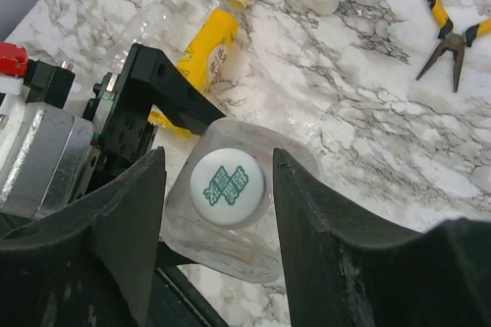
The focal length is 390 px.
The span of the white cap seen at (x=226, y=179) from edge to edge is 2.8 cm.
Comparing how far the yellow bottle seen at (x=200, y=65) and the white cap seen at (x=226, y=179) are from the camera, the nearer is the white cap.
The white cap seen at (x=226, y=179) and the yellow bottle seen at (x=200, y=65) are 33.6 cm apart.
